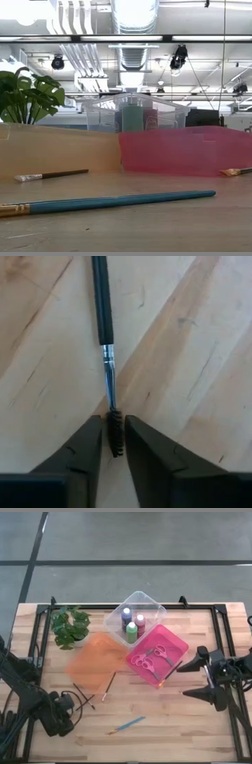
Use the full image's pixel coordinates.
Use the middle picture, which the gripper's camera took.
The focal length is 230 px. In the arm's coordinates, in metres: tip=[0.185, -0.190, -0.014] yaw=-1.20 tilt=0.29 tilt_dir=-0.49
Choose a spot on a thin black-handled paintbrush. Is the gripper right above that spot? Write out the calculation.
Thin black-handled paintbrush: at (103, 319)
Spot straight below the gripper: (113, 423)
Offset right in the image ~ -0.005 m
Offset up in the image ~ 0.049 m
Image right, in the arm's axes = (cos(yaw), sin(yaw)) = (cos(-1.20), sin(-1.20)) = (0.362, -0.932)
Image up, in the arm's axes = (-sin(yaw), cos(yaw)) = (0.932, 0.362)
Move = offset right * image right + offset up * image up = -0.005 * (0.362, -0.932) + 0.049 * (0.932, 0.362) = (0.044, 0.022) m
Target = tip + move = (0.185, -0.190) + (0.044, 0.022) = (0.229, -0.168) m
Distance to move = sqrt(0.044**2 + 0.022**2) = 0.049 m
Lined up (within 0.02 m)? 0.049 >= 0.02, so no
